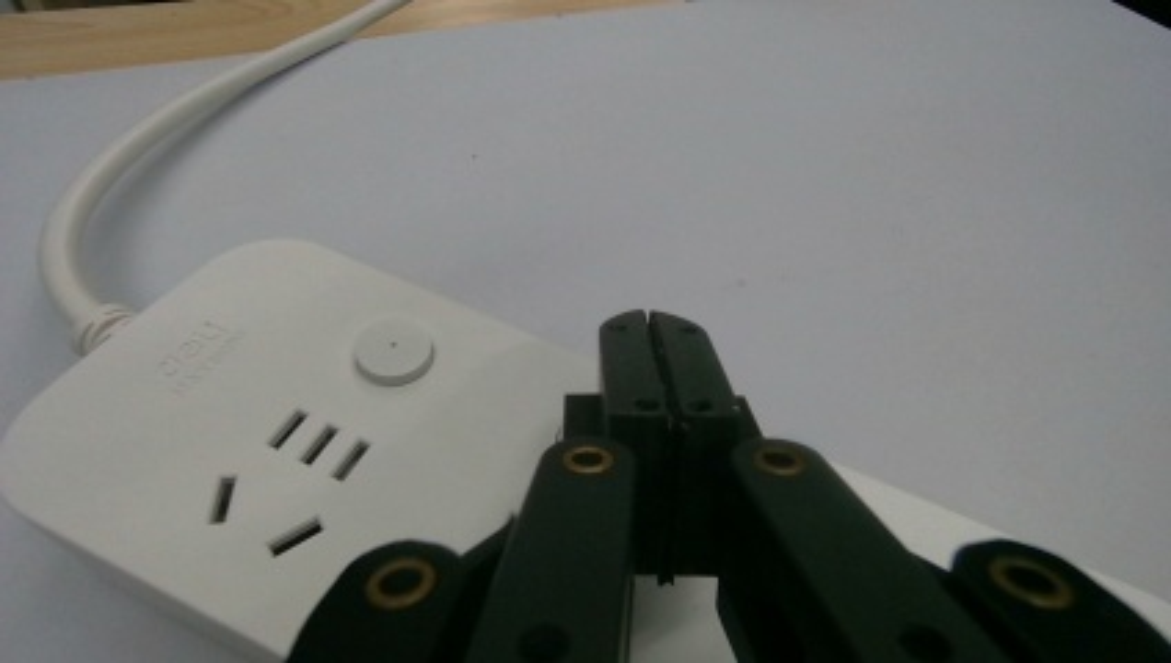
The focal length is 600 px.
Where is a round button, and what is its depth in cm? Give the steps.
Position in the image: (393, 349)
Opposite edges: (354, 352), (432, 352)
Span in pixels = 432 − 354 = 78 px
Physical span ≈ 1.4 cm
Depth = focal length × physical span ÷ span in pixels = 600 × 1.4 ÷ 78 = 10.8 cm
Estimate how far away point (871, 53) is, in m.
0.298
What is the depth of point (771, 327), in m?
0.174
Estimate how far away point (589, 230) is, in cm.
18.9
